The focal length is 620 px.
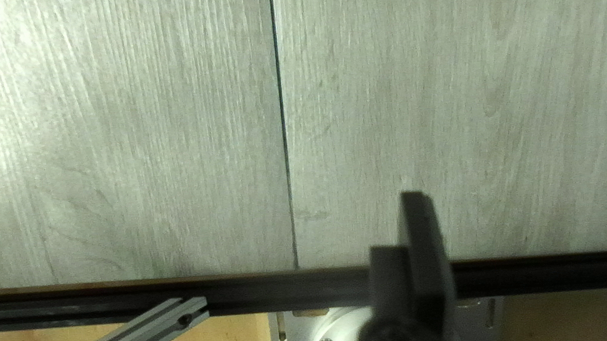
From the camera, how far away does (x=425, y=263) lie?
4.66 inches

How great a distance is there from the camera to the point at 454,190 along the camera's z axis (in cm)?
44.4

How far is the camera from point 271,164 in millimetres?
437

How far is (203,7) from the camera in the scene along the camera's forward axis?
39.0cm

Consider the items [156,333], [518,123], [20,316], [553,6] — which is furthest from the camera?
[20,316]

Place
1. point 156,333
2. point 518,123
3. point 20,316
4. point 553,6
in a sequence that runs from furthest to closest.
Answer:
point 20,316, point 156,333, point 518,123, point 553,6

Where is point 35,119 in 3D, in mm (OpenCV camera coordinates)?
(-172, -32, 426)

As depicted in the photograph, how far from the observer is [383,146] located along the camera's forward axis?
42.9 centimetres

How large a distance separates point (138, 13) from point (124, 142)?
8.7 cm

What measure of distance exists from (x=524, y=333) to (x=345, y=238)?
0.585 feet

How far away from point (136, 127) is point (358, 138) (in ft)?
0.481

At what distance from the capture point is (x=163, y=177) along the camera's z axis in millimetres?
443

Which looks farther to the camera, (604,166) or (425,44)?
(604,166)

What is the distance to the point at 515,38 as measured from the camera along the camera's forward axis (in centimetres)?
39.2

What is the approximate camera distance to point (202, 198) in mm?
450

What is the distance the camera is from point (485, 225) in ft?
1.497

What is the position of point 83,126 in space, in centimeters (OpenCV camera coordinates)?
(-14.3, -2.8, 42.7)

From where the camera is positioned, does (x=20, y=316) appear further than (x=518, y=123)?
Yes

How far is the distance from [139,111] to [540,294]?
0.316 m

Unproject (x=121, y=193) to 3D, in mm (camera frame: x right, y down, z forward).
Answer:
(-126, 16, 449)

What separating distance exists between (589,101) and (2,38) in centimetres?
37.3

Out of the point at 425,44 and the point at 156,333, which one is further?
the point at 156,333

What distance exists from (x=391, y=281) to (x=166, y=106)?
1.046ft
